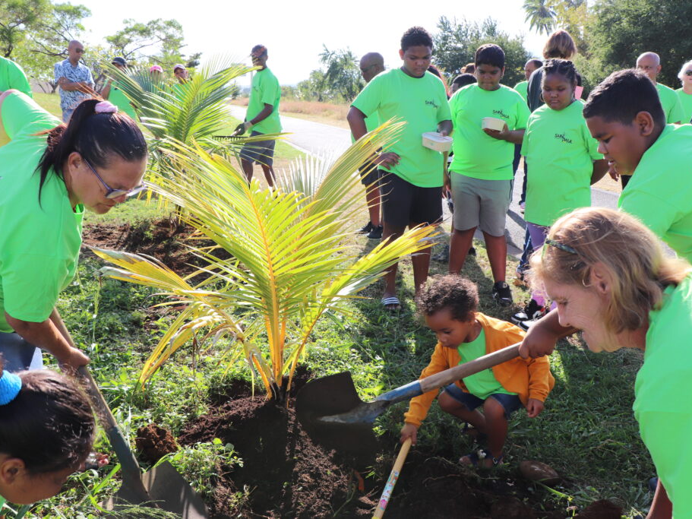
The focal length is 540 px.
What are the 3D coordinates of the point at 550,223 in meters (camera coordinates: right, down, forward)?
(1.55, -0.28, 4.14)

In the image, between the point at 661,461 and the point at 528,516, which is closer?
the point at 661,461

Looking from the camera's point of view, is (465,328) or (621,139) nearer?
(621,139)

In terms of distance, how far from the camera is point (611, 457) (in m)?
2.89

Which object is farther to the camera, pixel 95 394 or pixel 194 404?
pixel 194 404

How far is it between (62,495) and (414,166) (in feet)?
10.5

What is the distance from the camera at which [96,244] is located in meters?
5.74

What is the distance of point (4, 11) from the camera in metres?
25.1

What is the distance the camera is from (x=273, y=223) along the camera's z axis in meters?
2.44

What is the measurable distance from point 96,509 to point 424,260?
294 cm

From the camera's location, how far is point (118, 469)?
97.5 inches

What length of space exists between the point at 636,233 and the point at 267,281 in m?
1.61

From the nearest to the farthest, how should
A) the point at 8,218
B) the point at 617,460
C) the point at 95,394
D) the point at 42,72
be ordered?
1. the point at 8,218
2. the point at 95,394
3. the point at 617,460
4. the point at 42,72

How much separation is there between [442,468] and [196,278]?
3181mm

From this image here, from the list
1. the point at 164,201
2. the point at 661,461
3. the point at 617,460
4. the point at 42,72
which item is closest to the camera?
the point at 661,461

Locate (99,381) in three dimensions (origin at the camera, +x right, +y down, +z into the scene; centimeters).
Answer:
(-146, 73, 319)

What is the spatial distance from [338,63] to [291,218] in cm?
4476

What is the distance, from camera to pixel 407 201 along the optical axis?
4.42 metres

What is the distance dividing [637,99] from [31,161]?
2375 millimetres

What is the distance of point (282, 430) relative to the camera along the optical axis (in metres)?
2.85

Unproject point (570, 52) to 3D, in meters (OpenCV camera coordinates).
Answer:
(2.10, -1.93, 5.12)

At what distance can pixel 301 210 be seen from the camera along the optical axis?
94.9 inches

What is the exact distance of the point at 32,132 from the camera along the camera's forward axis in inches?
90.3
